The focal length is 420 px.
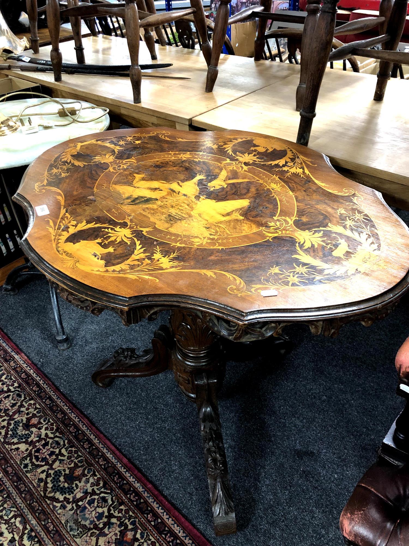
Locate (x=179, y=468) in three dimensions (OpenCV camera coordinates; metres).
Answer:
(-0.08, 0.62, 1.33)

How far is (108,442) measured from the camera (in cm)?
140

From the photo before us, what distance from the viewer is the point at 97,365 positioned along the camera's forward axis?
166cm

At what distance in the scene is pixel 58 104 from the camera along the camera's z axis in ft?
6.70

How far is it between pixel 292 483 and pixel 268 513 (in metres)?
0.13

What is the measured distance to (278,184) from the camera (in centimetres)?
127

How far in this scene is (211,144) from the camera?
1.53 meters

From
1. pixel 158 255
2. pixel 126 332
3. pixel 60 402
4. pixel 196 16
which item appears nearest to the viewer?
pixel 158 255

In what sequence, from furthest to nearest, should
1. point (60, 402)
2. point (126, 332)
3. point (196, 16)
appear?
point (196, 16), point (126, 332), point (60, 402)

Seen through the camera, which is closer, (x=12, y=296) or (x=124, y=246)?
(x=124, y=246)

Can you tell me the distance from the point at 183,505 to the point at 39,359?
2.72 ft

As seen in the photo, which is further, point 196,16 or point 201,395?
point 196,16

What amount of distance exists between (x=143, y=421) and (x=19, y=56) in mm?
2751

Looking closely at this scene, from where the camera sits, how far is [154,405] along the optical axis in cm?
153

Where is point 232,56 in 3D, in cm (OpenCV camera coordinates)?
(20, -157, 303)

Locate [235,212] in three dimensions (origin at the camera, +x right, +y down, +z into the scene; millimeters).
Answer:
(86, -165, 1143)

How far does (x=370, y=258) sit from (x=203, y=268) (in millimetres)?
388

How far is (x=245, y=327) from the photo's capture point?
2.74 feet

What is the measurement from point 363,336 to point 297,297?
45.3 inches

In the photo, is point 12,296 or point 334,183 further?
point 12,296

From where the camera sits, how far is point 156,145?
5.00 ft

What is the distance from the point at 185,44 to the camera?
3.34 m

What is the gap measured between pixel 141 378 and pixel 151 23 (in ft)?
5.87
